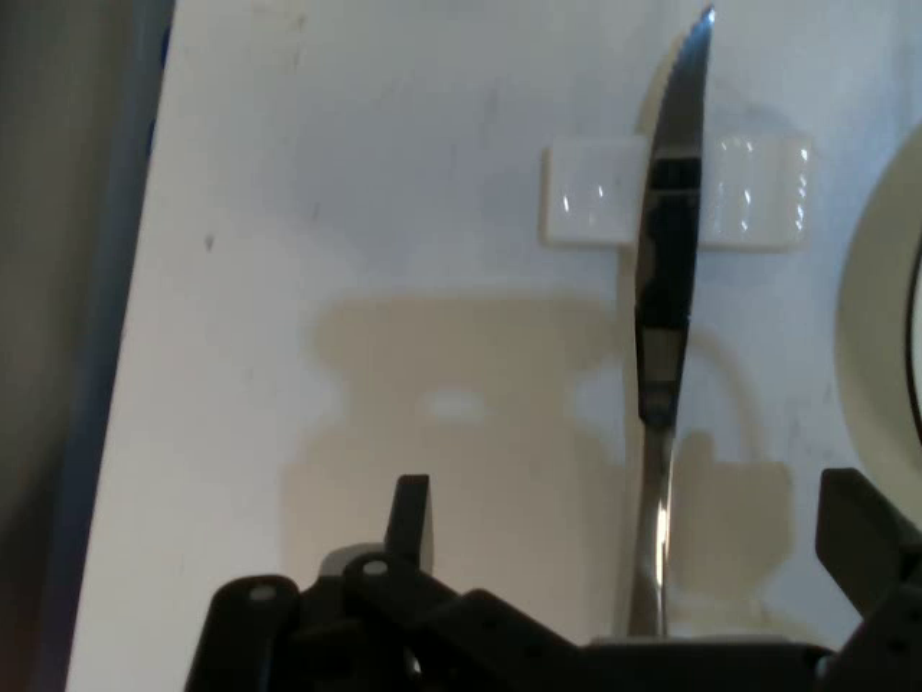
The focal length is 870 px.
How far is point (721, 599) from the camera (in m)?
0.278
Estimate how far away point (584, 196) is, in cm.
26.7
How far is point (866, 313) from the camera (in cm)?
26.1
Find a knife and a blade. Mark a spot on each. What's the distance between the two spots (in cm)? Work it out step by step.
Knife: at (667, 248), depth ~ 25.4 cm
Blade: at (680, 126), depth ~ 25.4 cm
Difference across the image ~ 3.6 cm
Depth difference = 25.4 - 25.4 = 0.0 cm
Distance = sqrt(difference across the image**2 + depth difference**2) = sqrt(3.6**2 + 0.0**2) = 3.6 cm
